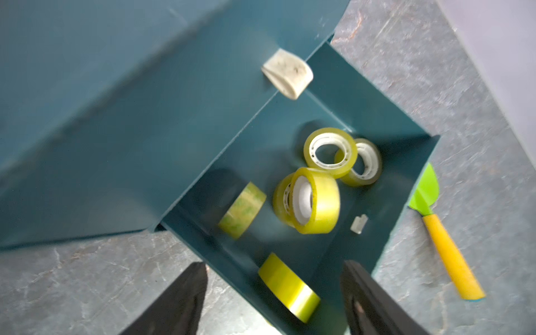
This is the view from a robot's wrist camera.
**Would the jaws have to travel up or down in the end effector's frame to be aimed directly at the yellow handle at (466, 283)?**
down

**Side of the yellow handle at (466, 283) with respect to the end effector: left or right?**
right

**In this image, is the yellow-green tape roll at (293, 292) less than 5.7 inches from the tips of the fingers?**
Yep

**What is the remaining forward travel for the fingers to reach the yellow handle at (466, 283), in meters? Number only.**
0.086

